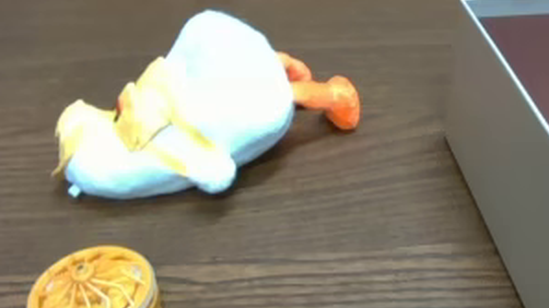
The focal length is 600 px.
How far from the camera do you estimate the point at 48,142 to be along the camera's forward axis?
1.310 ft

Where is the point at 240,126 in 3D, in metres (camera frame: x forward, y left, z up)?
(0.323, 0.016, 0.014)

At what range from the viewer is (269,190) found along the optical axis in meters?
0.344

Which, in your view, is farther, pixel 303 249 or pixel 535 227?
pixel 303 249

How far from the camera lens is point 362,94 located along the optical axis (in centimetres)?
41.3

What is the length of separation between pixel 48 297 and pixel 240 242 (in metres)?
0.091

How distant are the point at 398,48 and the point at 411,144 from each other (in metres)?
0.120

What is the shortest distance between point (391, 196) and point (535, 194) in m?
0.104

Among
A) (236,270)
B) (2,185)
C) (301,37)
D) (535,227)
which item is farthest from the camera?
(301,37)

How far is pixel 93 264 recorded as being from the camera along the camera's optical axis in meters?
0.281

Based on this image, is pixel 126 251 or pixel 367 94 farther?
pixel 367 94

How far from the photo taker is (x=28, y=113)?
42.7 centimetres

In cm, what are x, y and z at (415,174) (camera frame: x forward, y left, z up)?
(34.4, -8.2, -1.2)

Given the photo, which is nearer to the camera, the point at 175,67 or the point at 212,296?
the point at 212,296

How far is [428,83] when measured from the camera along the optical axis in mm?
417

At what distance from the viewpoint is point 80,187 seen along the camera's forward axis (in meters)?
0.336

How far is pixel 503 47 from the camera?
32.3cm

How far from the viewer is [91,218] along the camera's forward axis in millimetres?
341

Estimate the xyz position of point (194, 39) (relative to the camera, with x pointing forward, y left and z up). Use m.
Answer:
(0.326, 0.039, 0.058)

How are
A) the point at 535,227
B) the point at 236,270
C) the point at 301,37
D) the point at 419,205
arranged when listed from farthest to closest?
the point at 301,37 > the point at 419,205 > the point at 236,270 > the point at 535,227

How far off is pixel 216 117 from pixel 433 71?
186 mm

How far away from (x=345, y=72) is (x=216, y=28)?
0.450ft

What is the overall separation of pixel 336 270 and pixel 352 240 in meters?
0.022
